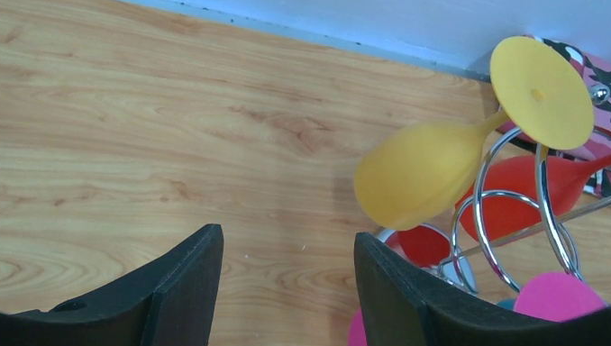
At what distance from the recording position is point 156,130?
41.9 cm

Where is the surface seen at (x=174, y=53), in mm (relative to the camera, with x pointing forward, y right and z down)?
(467, -158, -144)

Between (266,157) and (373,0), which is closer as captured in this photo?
(266,157)

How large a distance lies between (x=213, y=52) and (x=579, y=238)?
1.884 feet

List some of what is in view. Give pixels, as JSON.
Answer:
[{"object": "yellow glass", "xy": [423, 173]}]

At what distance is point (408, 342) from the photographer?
0.08 metres

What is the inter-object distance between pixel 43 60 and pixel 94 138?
0.352 feet

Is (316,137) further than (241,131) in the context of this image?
Yes

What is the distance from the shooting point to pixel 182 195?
399 mm

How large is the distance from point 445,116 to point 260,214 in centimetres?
32.6

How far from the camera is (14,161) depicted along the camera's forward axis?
14.01 inches

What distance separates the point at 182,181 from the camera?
40.5 cm

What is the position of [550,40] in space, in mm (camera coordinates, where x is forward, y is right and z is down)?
(618, 375, -204)

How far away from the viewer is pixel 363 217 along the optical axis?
0.46 meters

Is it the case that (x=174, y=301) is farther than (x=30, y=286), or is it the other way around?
(x=30, y=286)

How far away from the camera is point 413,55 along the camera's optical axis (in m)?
0.63

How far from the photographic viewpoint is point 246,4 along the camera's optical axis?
532 mm

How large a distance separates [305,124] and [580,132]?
0.31m
